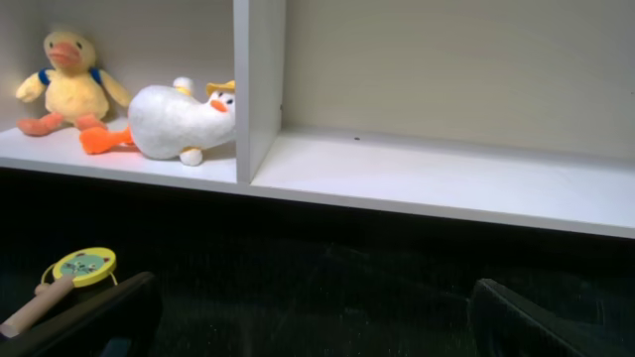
Query: In a horizontally mirrored copy of this shot, the white duck seen at (180,125) sits on which side of the yellow plush duck seen at (73,82), right or left?
Options: right | left
Result: left
Query: If your gaze crosses the photo side to side and lands on the white duck seen at (180,125) earlier than the yellow plush duck seen at (73,82), which edge is it heading toward, left or right?
Options: right | left
Result: left
